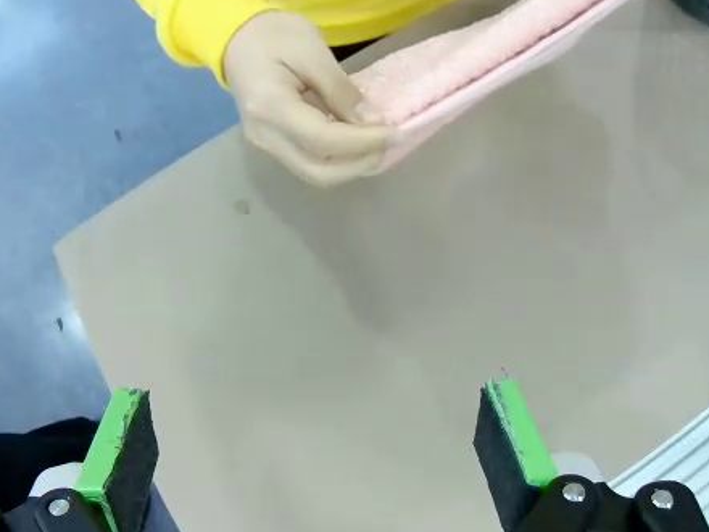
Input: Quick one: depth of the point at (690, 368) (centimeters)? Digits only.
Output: 60
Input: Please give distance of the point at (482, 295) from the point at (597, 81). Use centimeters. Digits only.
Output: 31
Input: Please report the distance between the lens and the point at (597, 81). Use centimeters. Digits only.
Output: 67
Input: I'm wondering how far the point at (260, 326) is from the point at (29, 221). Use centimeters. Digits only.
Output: 142
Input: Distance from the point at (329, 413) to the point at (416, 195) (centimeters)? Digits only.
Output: 27
